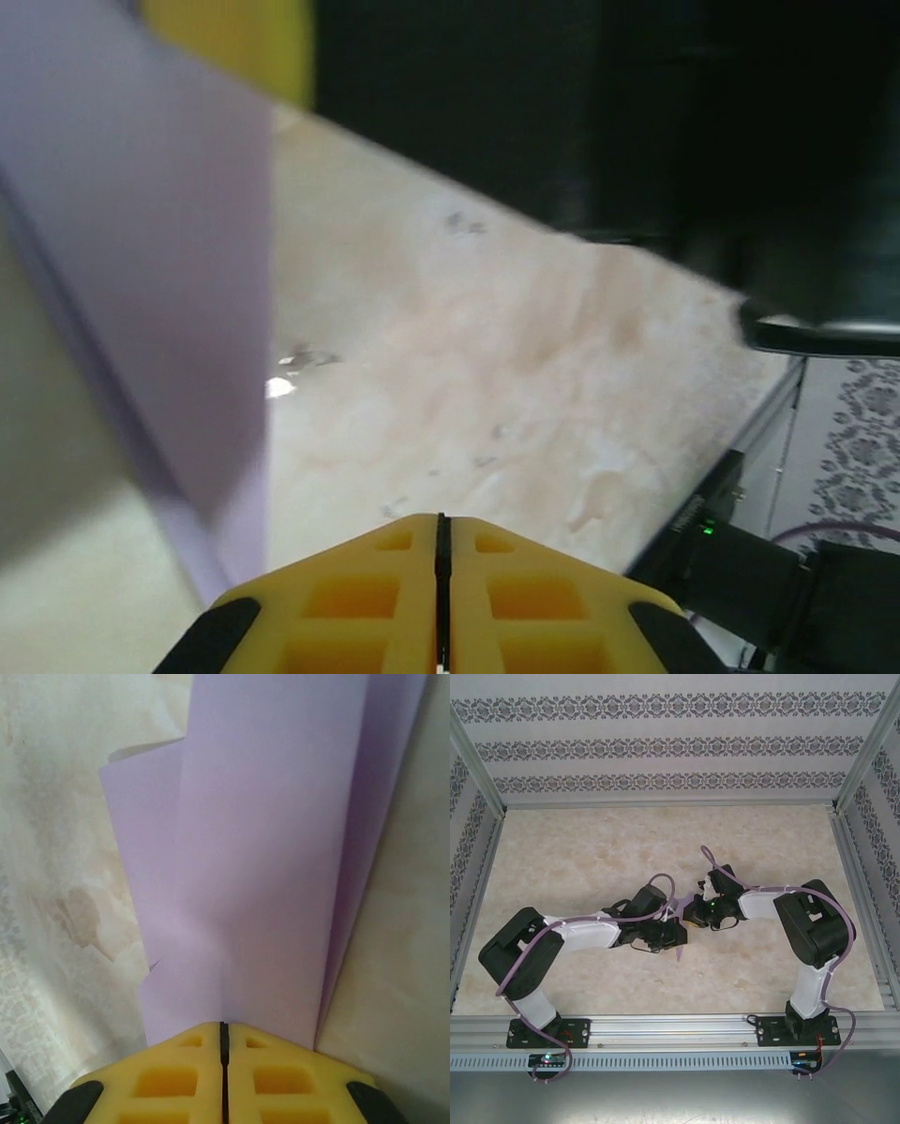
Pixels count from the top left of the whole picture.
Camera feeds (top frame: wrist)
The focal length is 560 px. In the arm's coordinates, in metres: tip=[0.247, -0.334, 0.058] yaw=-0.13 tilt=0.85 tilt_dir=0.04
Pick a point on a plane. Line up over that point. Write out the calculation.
Plane: at (155, 251)
Where the gripper would land: (294, 452)
Offset right in the image ≈ -0.022 m
Offset up in the image ≈ 0.048 m
Image right, in the arm's axes = (cos(yaw), sin(yaw)) = (cos(-0.13), sin(-0.13)) = (0.992, -0.130)
Image up, in the arm's axes = (-sin(yaw), cos(yaw)) = (0.130, 0.992)
Move = offset right · image right + offset up · image up = -0.022 · (0.992, -0.130) + 0.048 · (0.130, 0.992) = (-0.016, 0.050) m
New position = tip + move = (0.247, -0.334) + (-0.016, 0.050) = (0.231, -0.284) m
Length of the move = √((-0.016)² + 0.050²) = 0.052 m
Lined up before the move (within 0.02 m)? 0.052 ≥ 0.02, so no
